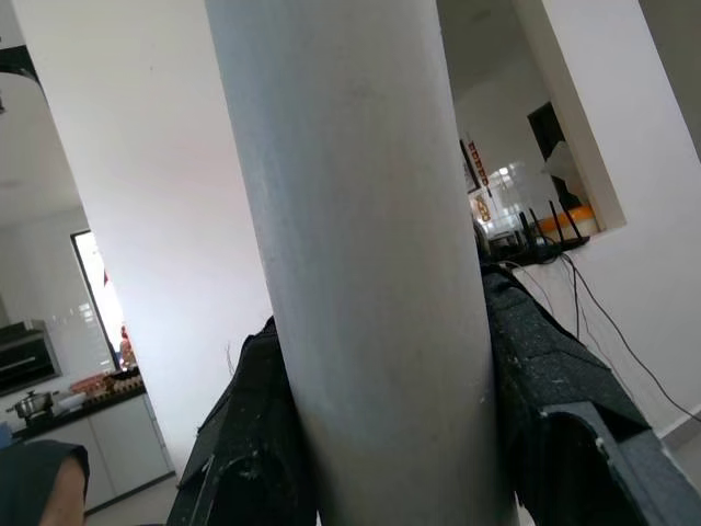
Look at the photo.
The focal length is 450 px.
Range to the point at column 277, row 422 (m)? Digits only.

0.064

Using depth, how far is the point at column 467, row 272 from the point at column 410, row 406 (m)? Digits only.

0.020

At what distance from the camera does the point at column 414, row 113 appear (m)? Digits only.

0.059

Camera-to-point at column 467, row 272 range (m)? Digits only.

0.063

